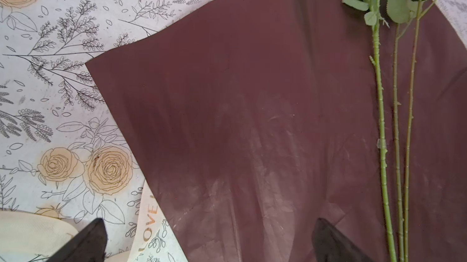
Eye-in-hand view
[request] What lateral offset do the fingertips have to make up to be aligned with the green stem @ (419,8)?
[reply] 31.8 centimetres to the right
[request] What lateral offset do the fingertips have to make up to be aligned with the cream lettered ribbon @ (9,231)?
[reply] 15.2 centimetres to the left
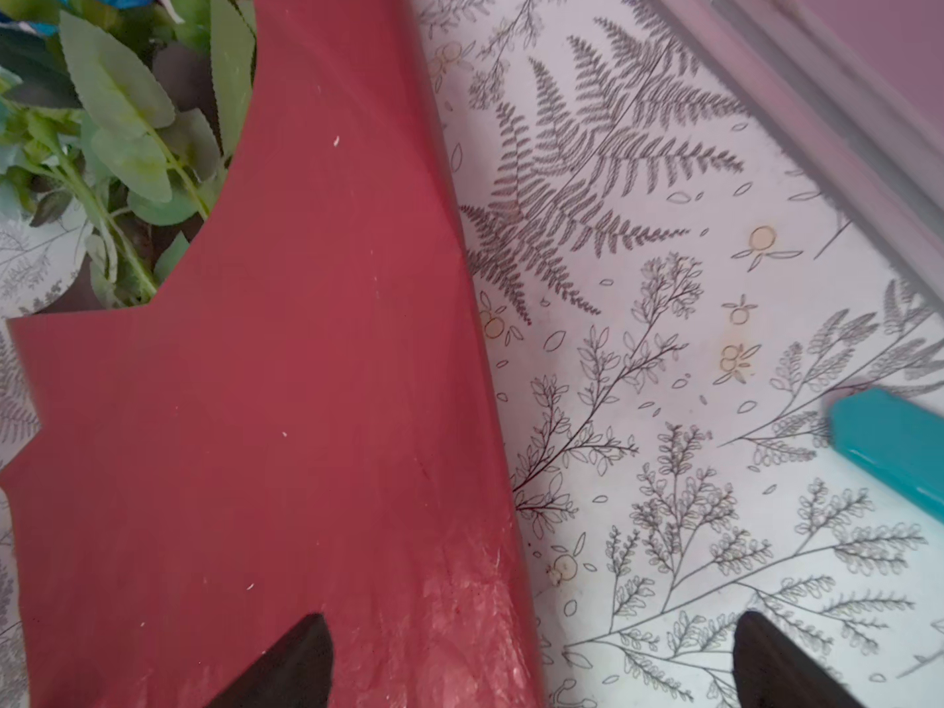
[request] What lateral offset do the fingertips have to make up to be aligned with the bouquet @ (70,101)?
[reply] 21.0 centimetres to the left
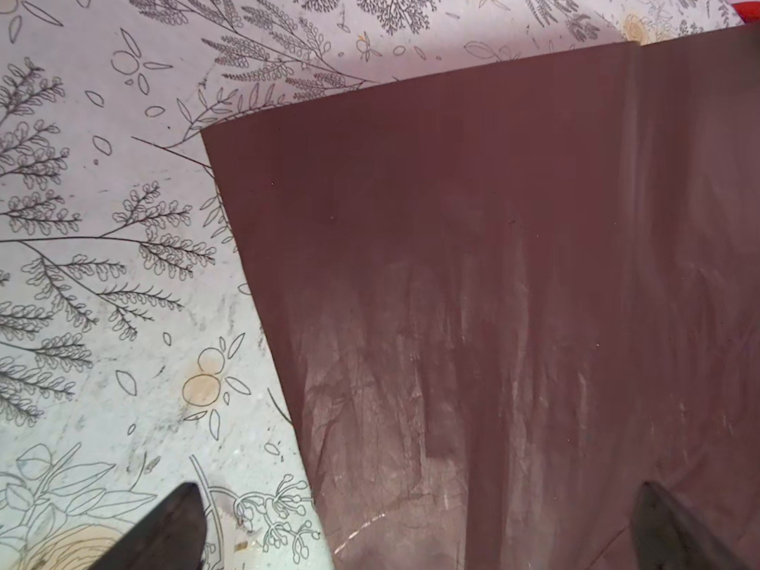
[request] What lateral offset do the fingertips have to make up to be aligned with the dark red glossy wrapping paper @ (532,244)?
[reply] 6.5 centimetres to the right
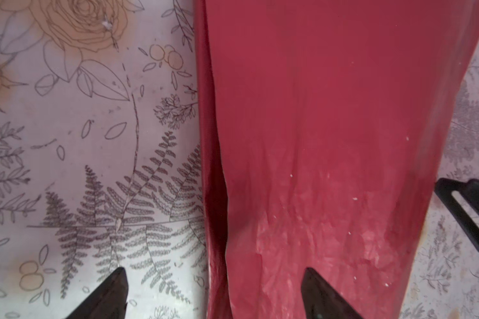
[request] What lateral offset do the fingertips have to make up to be aligned with the red paper @ (337,56)?
[reply] 8.0 centimetres to the right
